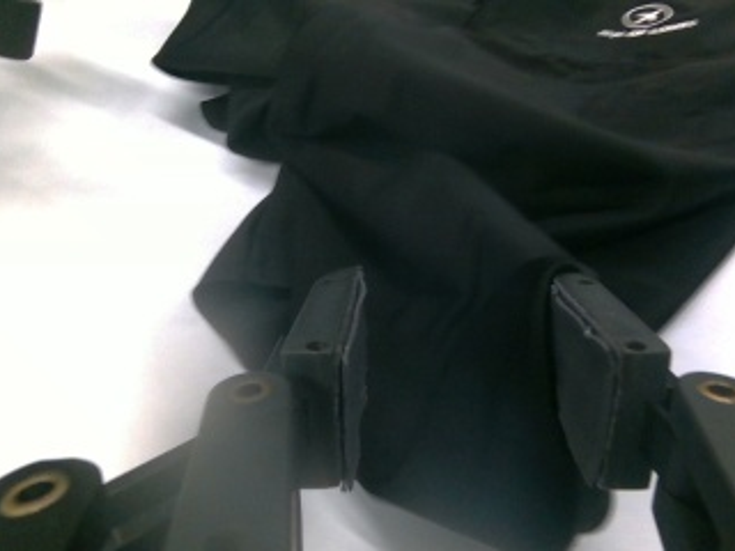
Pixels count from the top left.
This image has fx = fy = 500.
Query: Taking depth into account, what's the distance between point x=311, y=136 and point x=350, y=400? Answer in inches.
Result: about 5.0 in
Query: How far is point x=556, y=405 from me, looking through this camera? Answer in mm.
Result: about 92 mm
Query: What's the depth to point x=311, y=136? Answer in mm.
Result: about 182 mm
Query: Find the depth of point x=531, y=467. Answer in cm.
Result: about 9.2 cm
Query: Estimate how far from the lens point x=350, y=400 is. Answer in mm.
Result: about 77 mm
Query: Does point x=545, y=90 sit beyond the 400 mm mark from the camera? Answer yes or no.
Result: no
